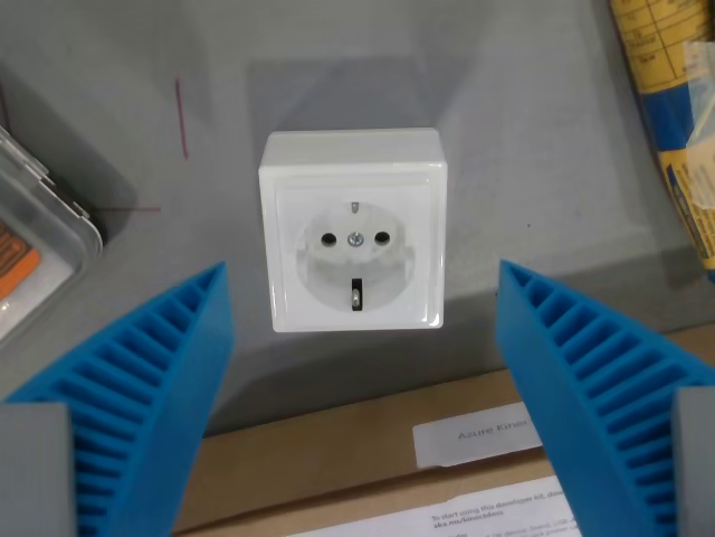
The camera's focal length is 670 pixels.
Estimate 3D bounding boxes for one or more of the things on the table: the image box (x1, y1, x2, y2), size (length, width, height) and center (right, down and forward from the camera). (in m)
1. white power socket: [259, 129, 447, 332], [0.060, 0.059, 0.051], [-0.001, -0.016, 0.244] m

